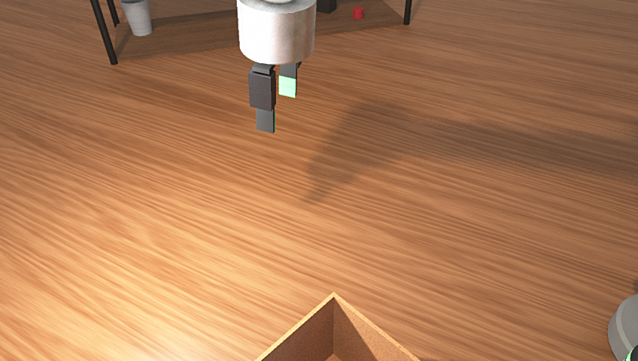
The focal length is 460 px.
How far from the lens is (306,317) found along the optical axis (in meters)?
0.48

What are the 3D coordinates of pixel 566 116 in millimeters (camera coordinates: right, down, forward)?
(522, -136, 978)

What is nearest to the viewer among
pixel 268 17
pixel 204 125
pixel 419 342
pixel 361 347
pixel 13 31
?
pixel 268 17

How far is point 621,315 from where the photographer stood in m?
0.57

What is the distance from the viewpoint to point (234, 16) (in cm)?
140.3

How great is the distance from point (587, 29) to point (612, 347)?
1.06m

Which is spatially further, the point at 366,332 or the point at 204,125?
the point at 204,125

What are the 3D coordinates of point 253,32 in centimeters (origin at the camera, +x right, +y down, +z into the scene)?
(-6.6, -15.1, 47.2)

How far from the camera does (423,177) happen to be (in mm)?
830

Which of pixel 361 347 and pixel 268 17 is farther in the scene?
pixel 361 347

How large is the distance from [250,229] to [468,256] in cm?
33.8

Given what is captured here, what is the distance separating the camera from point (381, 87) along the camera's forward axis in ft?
3.55

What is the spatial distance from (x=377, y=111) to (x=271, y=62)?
0.54 metres

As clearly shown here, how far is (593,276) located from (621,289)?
0.04 m

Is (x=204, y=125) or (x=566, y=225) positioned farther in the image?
(x=204, y=125)

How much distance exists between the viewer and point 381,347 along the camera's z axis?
1.552 ft

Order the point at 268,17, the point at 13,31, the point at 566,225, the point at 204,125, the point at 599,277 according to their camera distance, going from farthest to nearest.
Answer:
1. the point at 13,31
2. the point at 204,125
3. the point at 566,225
4. the point at 599,277
5. the point at 268,17

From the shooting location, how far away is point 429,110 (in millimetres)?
1004

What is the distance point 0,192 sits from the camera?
2.677ft

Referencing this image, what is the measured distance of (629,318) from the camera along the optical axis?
567mm

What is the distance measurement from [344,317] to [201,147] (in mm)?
529

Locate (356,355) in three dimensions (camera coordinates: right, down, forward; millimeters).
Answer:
(42, 199, 527)

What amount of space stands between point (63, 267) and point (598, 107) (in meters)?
1.07
